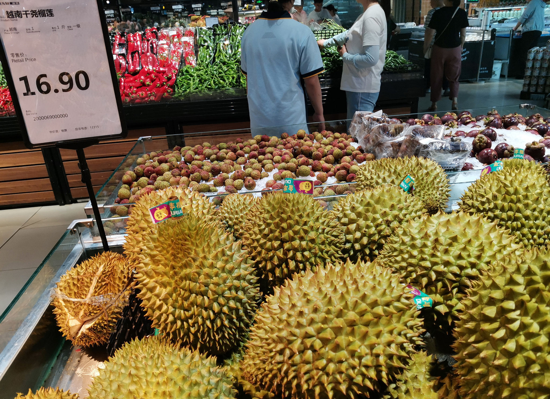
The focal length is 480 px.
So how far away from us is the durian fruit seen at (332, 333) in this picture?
About 636 millimetres
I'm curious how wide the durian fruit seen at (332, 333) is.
About 184 millimetres
